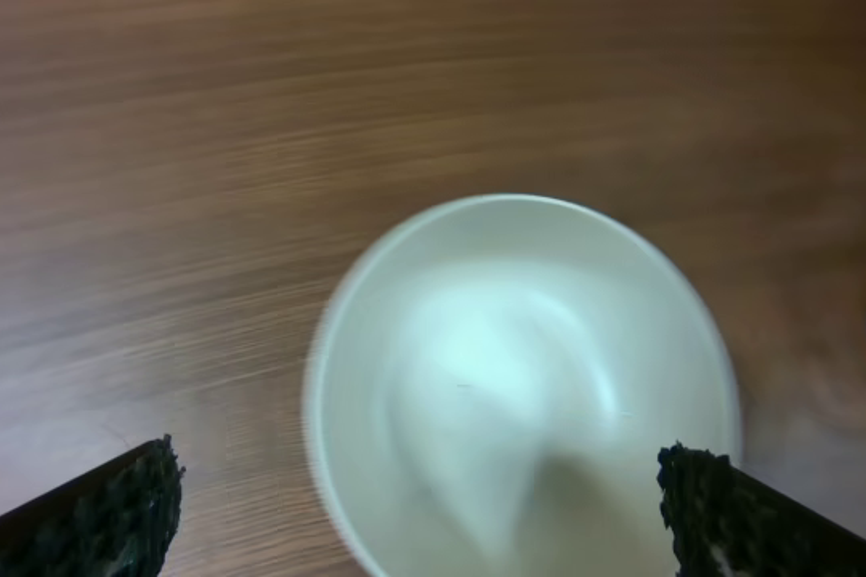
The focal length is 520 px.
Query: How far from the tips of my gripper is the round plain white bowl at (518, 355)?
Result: 18.9 centimeters
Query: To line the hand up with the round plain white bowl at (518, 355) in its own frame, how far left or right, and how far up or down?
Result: right by 4.7 centimeters and down by 8.1 centimeters
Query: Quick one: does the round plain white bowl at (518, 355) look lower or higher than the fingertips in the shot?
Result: higher
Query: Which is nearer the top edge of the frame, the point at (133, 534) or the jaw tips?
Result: the jaw tips
